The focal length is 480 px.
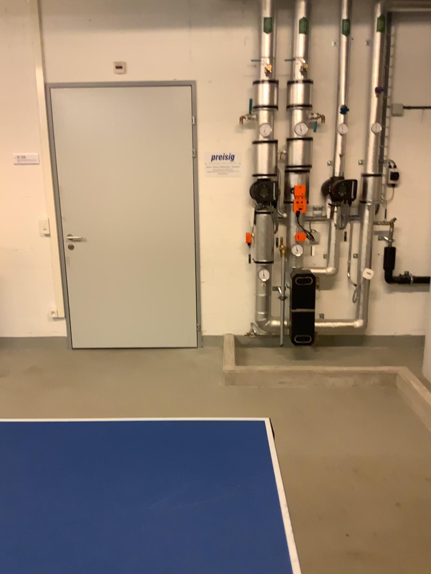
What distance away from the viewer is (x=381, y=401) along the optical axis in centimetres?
320

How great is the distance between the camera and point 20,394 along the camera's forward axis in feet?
11.1

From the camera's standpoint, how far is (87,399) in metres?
3.30

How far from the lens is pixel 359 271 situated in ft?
13.3

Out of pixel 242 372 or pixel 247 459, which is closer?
pixel 247 459

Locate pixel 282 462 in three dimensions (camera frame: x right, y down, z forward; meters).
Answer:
(0.36, 0.96, 2.54)

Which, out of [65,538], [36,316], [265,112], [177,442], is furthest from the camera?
[36,316]

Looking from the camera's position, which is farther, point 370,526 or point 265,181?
point 265,181

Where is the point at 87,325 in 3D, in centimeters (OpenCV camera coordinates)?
(-113, 40, 425)

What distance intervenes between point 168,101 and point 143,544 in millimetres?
3459

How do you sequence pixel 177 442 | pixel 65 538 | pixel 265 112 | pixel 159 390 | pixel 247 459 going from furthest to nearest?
1. pixel 265 112
2. pixel 159 390
3. pixel 177 442
4. pixel 247 459
5. pixel 65 538

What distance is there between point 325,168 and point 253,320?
145 cm

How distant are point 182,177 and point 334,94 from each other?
4.54ft

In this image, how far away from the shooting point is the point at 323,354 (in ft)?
13.0

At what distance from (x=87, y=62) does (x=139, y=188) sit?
1.04m

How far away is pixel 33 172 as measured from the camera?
3961mm

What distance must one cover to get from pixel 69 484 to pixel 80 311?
3.14 meters

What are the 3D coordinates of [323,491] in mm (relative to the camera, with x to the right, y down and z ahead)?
(524, 1015, 2299)

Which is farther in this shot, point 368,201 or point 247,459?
point 368,201

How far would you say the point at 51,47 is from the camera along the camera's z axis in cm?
374

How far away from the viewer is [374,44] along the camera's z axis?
3.62m

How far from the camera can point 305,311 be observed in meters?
3.98

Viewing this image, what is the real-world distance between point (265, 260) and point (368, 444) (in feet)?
5.63
